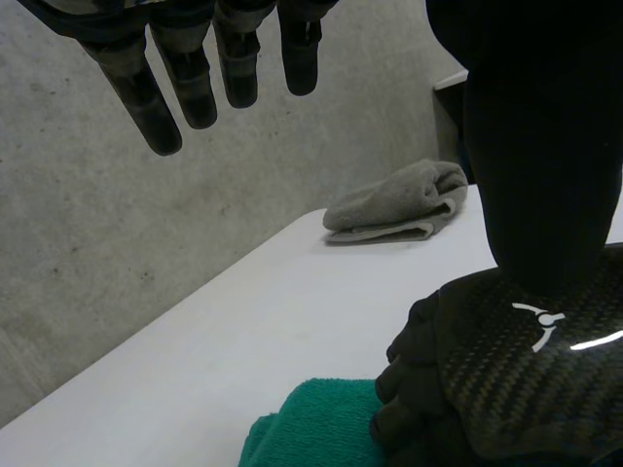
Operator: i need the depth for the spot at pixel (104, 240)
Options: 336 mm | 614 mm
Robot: 614 mm
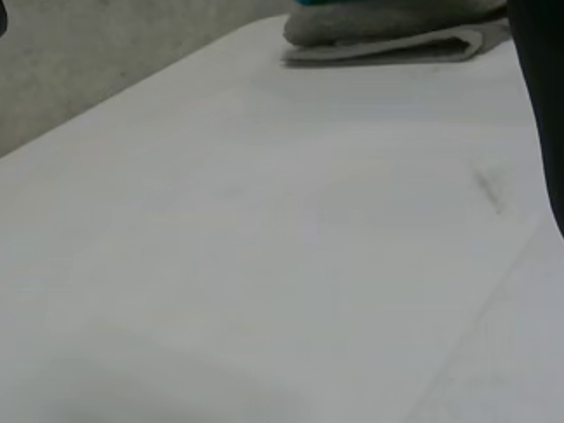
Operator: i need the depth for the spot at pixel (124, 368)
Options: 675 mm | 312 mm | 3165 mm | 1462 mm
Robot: 312 mm
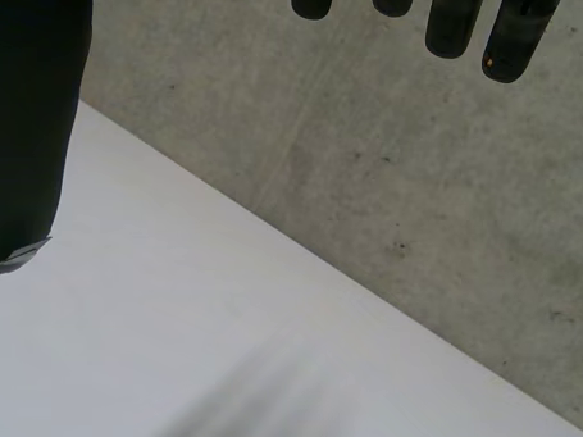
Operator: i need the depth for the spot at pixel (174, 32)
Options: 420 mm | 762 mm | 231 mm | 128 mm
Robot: 762 mm
